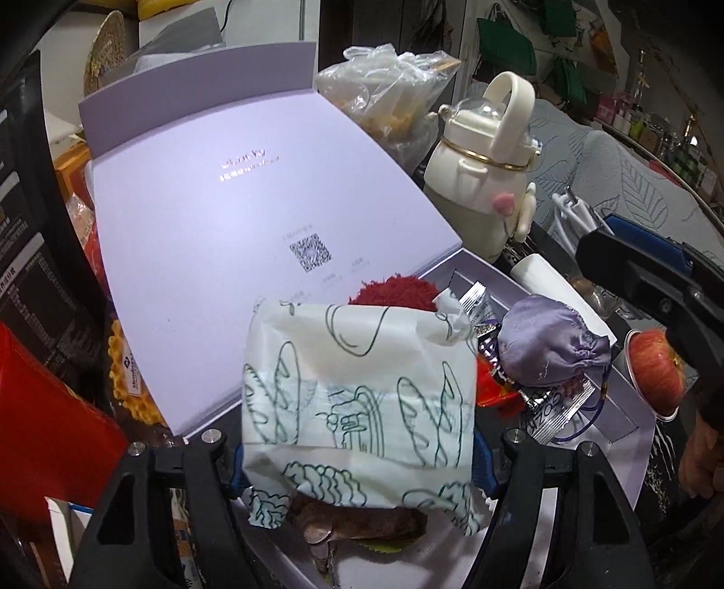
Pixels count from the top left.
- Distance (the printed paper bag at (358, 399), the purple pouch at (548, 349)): 12 centimeters
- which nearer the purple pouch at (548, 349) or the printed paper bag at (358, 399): the printed paper bag
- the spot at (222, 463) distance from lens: 7 centimeters
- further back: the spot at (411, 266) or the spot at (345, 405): the spot at (411, 266)
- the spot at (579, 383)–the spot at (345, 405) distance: 16 centimeters
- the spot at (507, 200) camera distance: 19 centimeters
